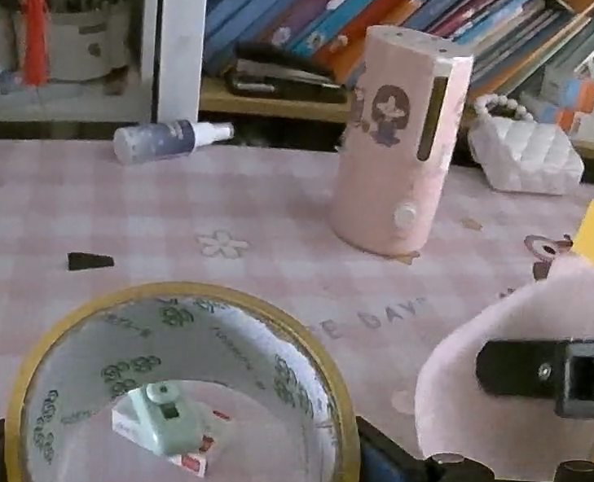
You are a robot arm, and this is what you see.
Q1. In terms of distance to the camera, which is greater: the spot at <129, 142> or the spot at <591, 240>?
A1. The spot at <129, 142>

Q2. In terms of distance to the camera, which is greater: the spot at <583, 207> or the spot at <168, 191>?
A2. The spot at <583, 207>

Q3. In terms of distance to the camera, which is greater: the spot at <279, 213> or the spot at <90, 102>?
A3. The spot at <90, 102>

Q4. How distant is the spot at <168, 191> from the spot at <591, 240>? Roughly is fine.
A4. Around 34 cm

Q5. How far back from the lens is the spot at <200, 134>? Roughly is fine.
A5. Around 58 cm

Q6. Can you measure the spot at <200, 134> to the spot at <279, 213>? Roughly is fine.
A6. Around 13 cm

